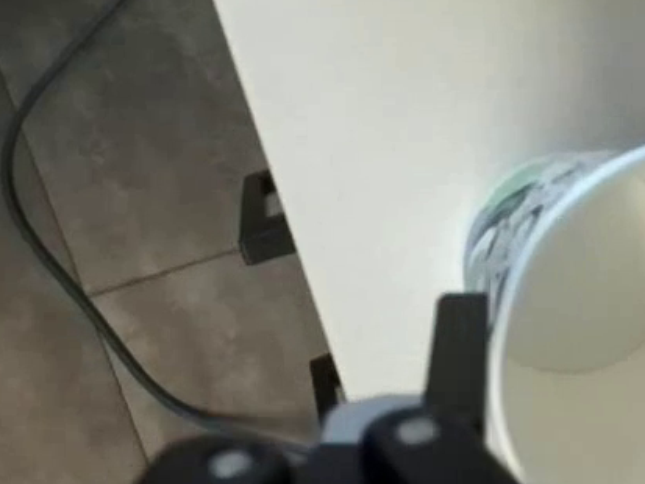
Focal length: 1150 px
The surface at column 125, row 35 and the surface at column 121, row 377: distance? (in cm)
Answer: 34.0
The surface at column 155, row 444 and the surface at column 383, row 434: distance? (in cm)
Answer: 111.8
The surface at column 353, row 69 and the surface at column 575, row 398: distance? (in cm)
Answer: 10.4
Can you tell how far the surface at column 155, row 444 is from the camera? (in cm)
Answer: 120.9
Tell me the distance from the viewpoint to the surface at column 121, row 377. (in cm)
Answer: 119.4
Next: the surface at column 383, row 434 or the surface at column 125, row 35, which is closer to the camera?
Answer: surface at column 383, row 434
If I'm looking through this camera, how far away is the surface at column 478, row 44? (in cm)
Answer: 30.1
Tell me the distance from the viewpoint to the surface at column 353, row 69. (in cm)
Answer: 30.1
